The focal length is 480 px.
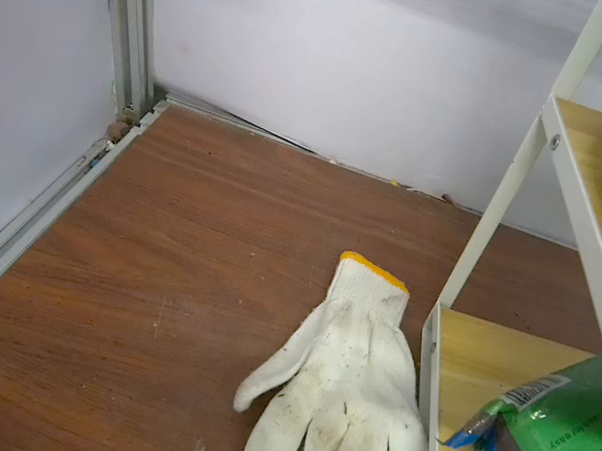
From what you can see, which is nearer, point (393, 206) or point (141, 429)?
point (141, 429)

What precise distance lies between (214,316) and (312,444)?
11.5cm

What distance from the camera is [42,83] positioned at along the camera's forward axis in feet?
1.434

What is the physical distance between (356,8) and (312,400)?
339 millimetres

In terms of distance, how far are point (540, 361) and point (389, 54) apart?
299mm

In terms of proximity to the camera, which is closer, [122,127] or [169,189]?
[169,189]

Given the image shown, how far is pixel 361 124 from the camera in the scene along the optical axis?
0.526 meters

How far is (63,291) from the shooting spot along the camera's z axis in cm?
35.8

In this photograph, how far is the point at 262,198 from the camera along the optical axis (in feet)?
1.533

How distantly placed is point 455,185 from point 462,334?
8.83 inches

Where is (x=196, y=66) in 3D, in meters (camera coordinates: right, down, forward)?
(-0.112, -0.163, 0.544)

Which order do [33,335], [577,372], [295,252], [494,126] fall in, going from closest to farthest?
[577,372], [33,335], [295,252], [494,126]

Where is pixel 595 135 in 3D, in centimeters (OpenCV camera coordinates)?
(14.3, -4.1, 22.4)

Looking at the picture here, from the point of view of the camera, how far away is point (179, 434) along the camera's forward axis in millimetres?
303

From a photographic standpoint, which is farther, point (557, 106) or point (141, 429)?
point (141, 429)

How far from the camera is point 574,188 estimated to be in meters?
0.198

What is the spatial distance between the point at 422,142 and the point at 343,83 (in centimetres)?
10.3

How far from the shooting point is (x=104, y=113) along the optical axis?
0.543m

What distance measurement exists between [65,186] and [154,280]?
0.174m

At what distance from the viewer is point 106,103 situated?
0.542 metres

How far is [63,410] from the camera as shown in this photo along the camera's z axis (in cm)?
30.2

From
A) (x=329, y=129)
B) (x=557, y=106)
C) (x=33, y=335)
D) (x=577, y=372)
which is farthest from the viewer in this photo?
(x=329, y=129)

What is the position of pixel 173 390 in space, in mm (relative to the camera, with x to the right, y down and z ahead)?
(-81, 101, 321)
